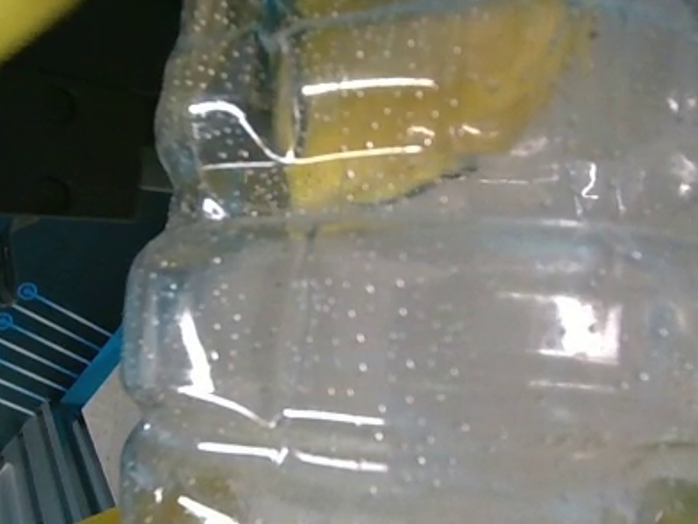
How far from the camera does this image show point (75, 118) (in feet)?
0.404

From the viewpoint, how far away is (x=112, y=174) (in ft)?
0.423

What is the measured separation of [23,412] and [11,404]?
0.017 m

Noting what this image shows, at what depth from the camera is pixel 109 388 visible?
2.301 ft

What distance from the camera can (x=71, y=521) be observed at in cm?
61.5

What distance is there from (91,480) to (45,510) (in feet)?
0.184

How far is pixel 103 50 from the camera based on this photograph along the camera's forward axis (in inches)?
4.97

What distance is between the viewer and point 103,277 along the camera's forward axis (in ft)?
2.465

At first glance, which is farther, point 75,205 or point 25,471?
point 25,471

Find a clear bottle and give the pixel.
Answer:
(455, 359)

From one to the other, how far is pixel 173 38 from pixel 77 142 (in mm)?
29

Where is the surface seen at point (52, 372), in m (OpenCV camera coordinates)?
(-0.304, 0.114, 0.760)

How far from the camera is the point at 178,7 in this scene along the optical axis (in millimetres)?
138

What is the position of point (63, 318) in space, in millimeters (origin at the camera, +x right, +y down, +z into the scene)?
(-287, 58, 745)

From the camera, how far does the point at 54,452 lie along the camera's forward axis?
69.8 cm

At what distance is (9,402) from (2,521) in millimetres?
119
